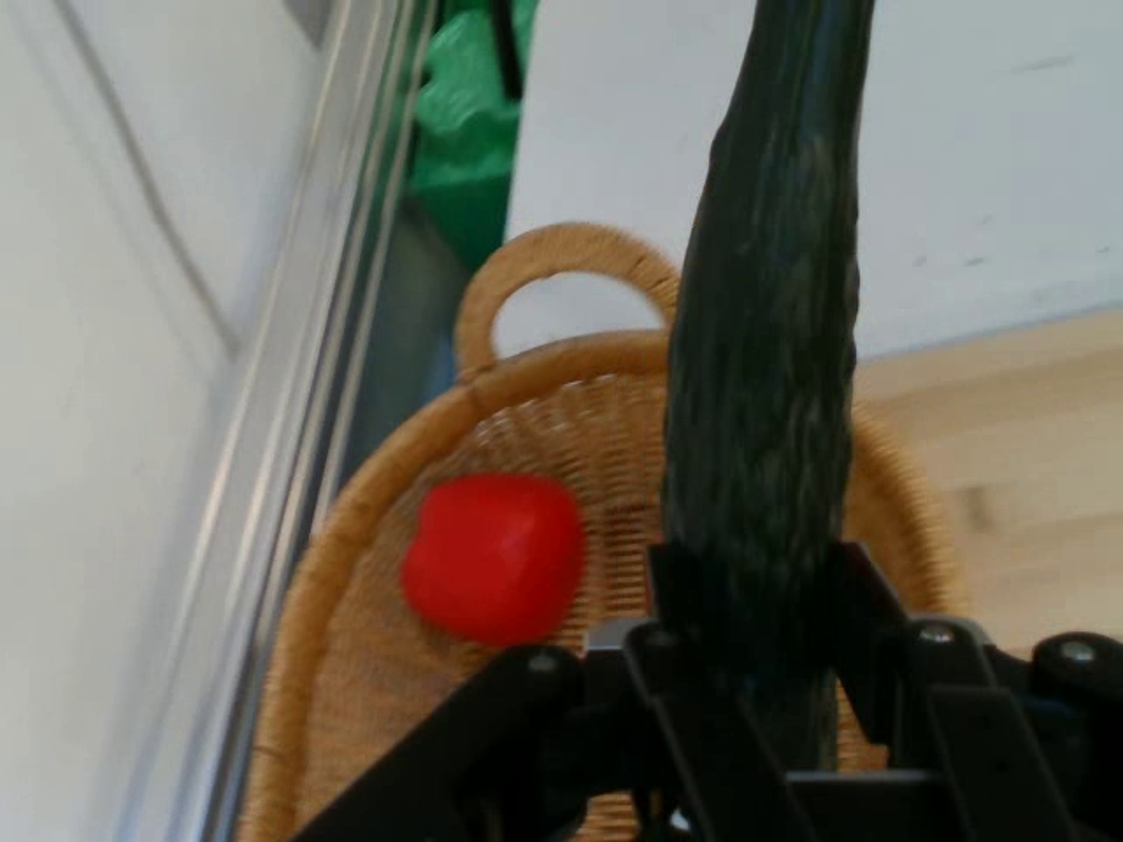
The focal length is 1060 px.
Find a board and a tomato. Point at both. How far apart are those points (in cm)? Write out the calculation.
Board: pixel (1001, 476), depth ≈ 43.7 cm
Tomato: pixel (492, 555), depth ≈ 41.5 cm
Difference across the image ≈ 20.9 cm
Depth difference = 43.7 - 41.5 = 2.2 cm
Straight-line distance = √(difference across the image² + depth difference²) = √(20.9² + 2.2²) = 21.0 cm
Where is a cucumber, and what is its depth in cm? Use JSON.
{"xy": [774, 353], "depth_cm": 16.1}
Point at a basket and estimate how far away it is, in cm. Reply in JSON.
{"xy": [378, 579], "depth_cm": 46.6}
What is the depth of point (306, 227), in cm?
70.1
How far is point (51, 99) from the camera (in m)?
0.585
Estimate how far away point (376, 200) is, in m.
0.760
